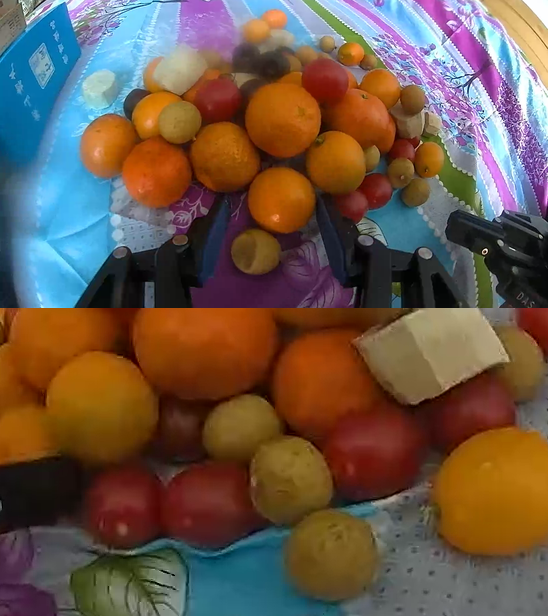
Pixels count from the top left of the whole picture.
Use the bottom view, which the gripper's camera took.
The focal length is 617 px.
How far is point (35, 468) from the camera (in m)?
0.179
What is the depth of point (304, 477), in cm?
16.8
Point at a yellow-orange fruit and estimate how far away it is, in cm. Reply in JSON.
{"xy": [500, 489], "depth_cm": 14.5}
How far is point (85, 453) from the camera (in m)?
0.185
